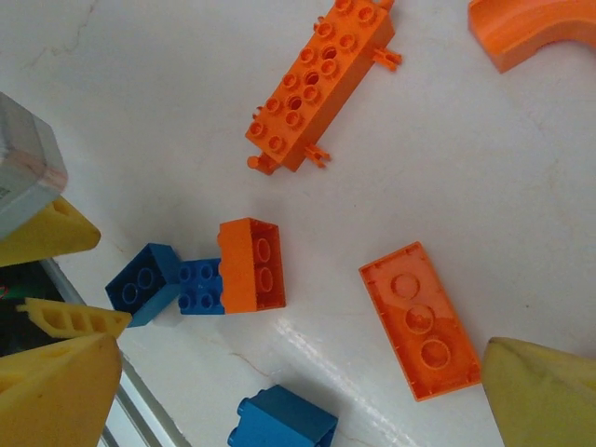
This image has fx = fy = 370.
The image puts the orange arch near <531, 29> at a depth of 16.1cm.
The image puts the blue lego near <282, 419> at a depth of 16.9cm.
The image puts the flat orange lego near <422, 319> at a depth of 16.6cm.
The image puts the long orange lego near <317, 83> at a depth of 19.7cm.
